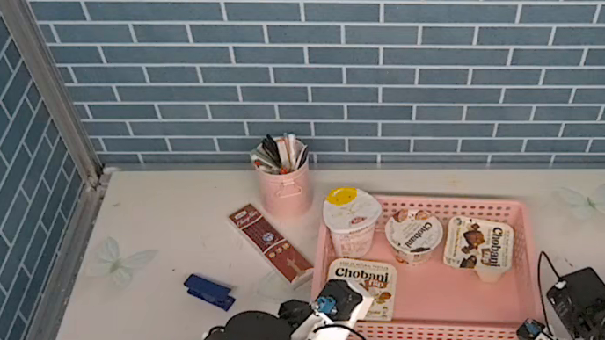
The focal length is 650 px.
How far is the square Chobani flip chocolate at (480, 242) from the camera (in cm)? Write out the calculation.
Physical span ≈ 11.7 cm
Endpoints: (445, 242), (516, 242)
Span in pixels = 516 − 445 = 71 px
Distance = focal length × physical span ÷ span in pixels = 650 × 11.7 ÷ 71 = 107.1 cm
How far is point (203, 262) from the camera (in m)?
1.100
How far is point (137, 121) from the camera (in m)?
1.186
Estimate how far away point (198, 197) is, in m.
1.196
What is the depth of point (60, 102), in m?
1.119
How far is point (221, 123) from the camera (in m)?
1.192
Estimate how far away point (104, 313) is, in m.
1.032
